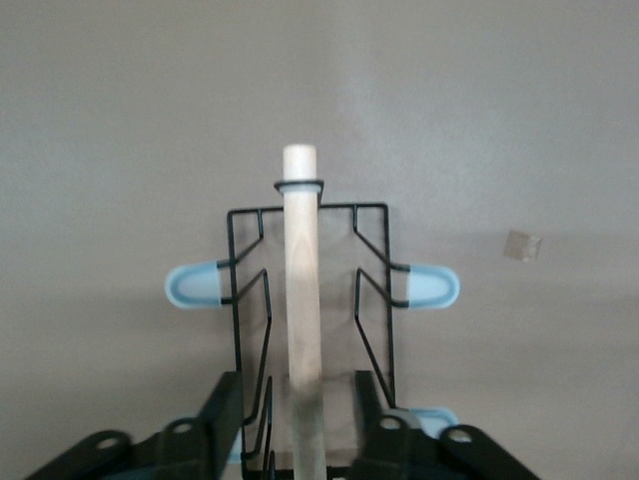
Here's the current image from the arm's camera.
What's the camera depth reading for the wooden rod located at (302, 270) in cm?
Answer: Roughly 14.4 centimeters
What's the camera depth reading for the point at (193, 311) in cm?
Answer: Roughly 32.9 centimeters
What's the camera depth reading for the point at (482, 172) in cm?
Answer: Roughly 32.3 centimeters
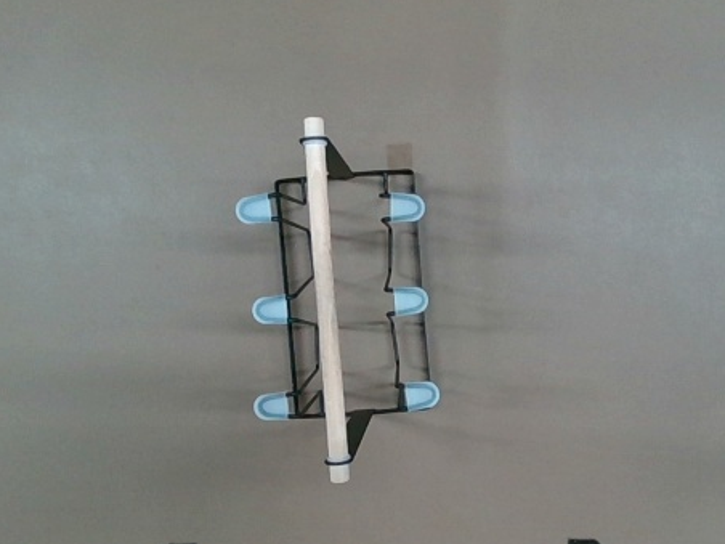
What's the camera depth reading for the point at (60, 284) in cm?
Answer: Roughly 63.7 centimeters
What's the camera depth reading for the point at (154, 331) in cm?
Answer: Roughly 62.7 centimeters
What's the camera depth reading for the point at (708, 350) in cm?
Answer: Roughly 56.7 centimeters
